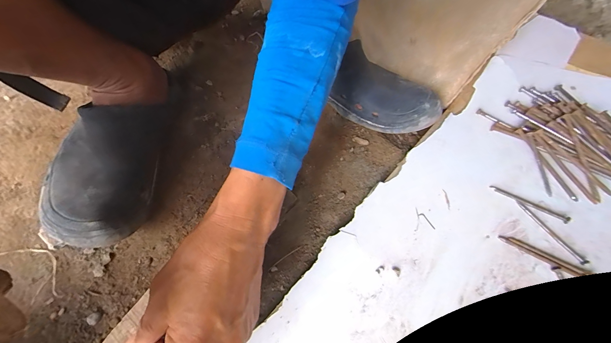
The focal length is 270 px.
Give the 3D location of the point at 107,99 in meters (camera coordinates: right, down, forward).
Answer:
(-0.226, -0.082, 0.307)

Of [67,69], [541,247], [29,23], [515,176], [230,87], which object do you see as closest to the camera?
[29,23]

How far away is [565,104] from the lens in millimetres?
328

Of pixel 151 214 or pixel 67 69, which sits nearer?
pixel 67 69

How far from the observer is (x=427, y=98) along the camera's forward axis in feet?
1.09

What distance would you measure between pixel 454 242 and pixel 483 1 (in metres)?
0.35

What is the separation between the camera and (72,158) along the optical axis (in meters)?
0.30

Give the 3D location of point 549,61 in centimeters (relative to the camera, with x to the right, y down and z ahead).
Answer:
(34.6, -15.6, 38.3)

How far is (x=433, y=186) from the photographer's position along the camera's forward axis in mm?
307

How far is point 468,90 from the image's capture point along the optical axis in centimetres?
37.6

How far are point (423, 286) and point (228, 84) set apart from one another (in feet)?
1.31

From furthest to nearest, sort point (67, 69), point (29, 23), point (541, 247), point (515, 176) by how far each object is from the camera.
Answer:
1. point (515, 176)
2. point (541, 247)
3. point (67, 69)
4. point (29, 23)

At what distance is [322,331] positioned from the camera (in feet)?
0.80

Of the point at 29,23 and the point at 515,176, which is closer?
the point at 29,23

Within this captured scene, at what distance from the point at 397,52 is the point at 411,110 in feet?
0.51

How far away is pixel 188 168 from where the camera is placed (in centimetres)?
35.1

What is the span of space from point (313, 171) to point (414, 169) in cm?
12.0

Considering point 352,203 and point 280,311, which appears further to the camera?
point 352,203

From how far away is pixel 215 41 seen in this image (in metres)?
0.50

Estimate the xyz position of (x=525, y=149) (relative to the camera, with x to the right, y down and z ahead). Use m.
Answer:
(0.264, -0.027, 0.324)

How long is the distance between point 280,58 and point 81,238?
0.826 ft

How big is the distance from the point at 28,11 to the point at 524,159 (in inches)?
19.01

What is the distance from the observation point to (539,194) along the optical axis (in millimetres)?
299
